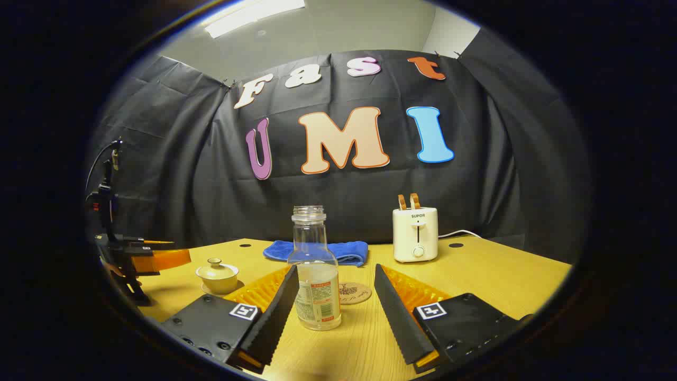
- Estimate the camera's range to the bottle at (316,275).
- 15.4 cm
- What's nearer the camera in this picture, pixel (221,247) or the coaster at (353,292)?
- the coaster at (353,292)
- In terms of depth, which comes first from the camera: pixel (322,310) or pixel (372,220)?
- pixel (322,310)
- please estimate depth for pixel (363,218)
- 66.2 cm
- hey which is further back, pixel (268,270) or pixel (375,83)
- pixel (375,83)
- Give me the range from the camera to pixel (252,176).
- 80.2 cm
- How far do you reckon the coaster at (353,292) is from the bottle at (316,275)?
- 16.7 cm
